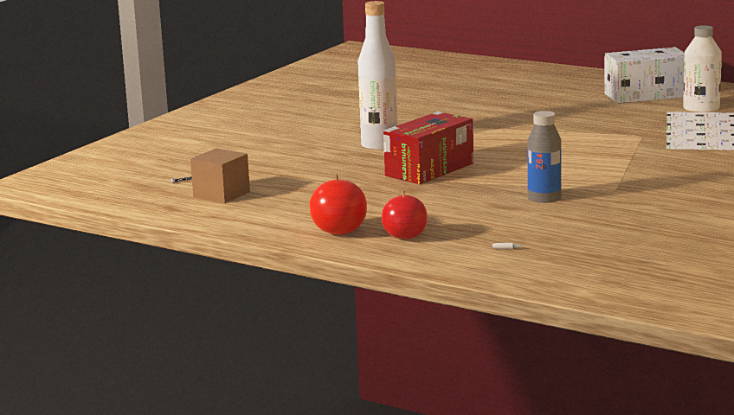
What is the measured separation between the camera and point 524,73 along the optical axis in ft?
9.989

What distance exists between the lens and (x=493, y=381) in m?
3.409

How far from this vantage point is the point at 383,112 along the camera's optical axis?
8.576ft

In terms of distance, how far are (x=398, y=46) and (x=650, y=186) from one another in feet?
3.254

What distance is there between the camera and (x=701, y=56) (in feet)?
8.967

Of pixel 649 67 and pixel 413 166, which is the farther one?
pixel 649 67

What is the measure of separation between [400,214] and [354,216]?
2.66 inches

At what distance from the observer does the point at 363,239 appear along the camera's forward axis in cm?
223.8

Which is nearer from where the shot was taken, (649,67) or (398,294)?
(398,294)

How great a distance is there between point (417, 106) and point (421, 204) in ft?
2.168

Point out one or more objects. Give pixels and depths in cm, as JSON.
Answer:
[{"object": "box", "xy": [644, 74], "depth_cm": 282.4}, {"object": "block", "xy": [220, 175], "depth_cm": 239.5}]

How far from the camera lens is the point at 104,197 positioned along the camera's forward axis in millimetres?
2453

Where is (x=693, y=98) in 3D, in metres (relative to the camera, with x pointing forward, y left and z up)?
(2.762, -0.549, 0.182)

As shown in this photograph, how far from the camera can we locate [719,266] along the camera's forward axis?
6.876 ft

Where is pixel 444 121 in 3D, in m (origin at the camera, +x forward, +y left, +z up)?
(2.506, -0.118, 0.131)

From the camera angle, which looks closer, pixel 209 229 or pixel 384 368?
pixel 209 229

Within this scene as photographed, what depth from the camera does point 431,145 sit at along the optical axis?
8.051ft

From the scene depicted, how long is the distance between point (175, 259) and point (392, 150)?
2.095 metres
